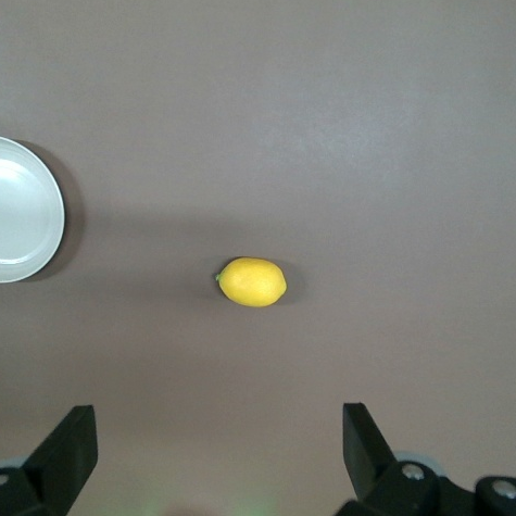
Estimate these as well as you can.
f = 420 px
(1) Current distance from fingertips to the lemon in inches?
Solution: 14.4 inches
